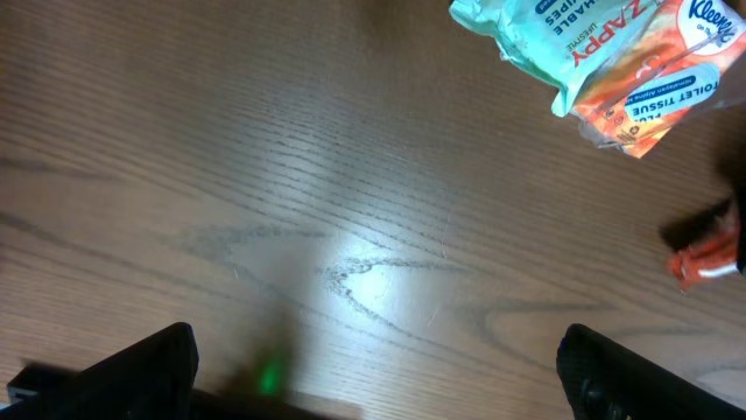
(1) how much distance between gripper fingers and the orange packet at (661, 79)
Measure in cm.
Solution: 19.3 centimetres
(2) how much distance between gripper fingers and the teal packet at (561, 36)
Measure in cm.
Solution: 16.1 centimetres
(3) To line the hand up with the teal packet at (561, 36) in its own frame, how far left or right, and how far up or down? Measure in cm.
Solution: right: 8.5 centimetres; up: 6.8 centimetres
